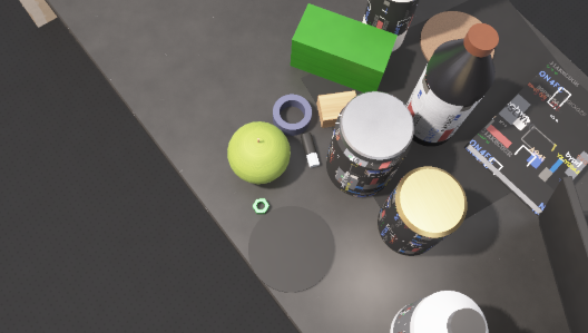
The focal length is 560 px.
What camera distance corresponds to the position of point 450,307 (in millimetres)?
502

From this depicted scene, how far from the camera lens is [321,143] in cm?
69.4

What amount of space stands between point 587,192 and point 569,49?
118.0 cm

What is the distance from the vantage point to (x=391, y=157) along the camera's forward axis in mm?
553

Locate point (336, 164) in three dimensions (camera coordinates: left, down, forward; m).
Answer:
(-0.048, -0.003, 0.615)

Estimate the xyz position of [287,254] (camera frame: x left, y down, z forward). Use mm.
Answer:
(6, 99, 645)

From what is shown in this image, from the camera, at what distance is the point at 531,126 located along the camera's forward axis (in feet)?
2.270

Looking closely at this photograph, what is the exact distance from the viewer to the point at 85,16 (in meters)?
0.740

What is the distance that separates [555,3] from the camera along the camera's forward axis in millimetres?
1738

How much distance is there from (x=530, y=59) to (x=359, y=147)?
347 millimetres

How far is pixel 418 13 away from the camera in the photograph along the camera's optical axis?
762mm

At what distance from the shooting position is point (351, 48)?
26.20 inches

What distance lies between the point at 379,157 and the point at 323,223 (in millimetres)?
139
